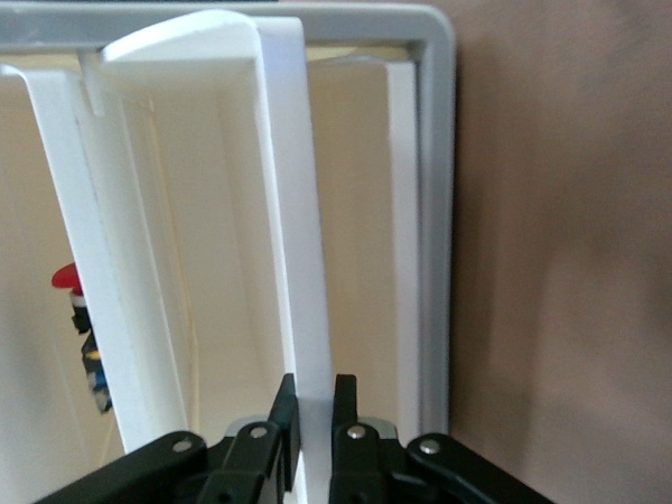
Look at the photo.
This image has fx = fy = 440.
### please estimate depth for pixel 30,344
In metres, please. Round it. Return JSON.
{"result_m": 0.24}

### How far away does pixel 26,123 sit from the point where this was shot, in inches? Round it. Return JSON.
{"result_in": 9}

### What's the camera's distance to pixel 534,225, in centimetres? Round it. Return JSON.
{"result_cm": 16}

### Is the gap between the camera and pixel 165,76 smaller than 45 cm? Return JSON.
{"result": true}

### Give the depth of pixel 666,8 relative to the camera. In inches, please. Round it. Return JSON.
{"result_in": 4}

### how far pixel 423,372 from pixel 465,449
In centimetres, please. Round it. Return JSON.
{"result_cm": 12}

